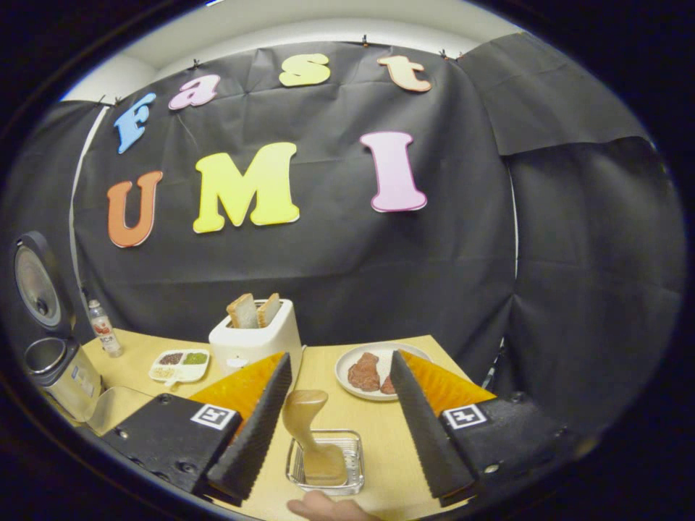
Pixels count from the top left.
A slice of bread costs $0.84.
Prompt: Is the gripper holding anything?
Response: No, the gripper's jaws are open and don't appear to be holding anything.

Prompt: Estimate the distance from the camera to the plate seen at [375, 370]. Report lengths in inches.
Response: 17.1 in, roughly.

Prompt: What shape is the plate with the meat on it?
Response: The plate with the meat is round.

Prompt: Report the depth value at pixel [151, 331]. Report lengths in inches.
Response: 23.9 in from the camera.

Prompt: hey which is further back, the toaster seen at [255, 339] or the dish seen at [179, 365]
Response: The dish is the more distant one.

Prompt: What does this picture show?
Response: A wide-angle view shows a two-jawed gripper over a light wooden table with a white toaster holding bread, a plate of meat and other kitchen items, in front of a black curtain with colourful letters.

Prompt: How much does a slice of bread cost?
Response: A slice of bread costs $0.84.

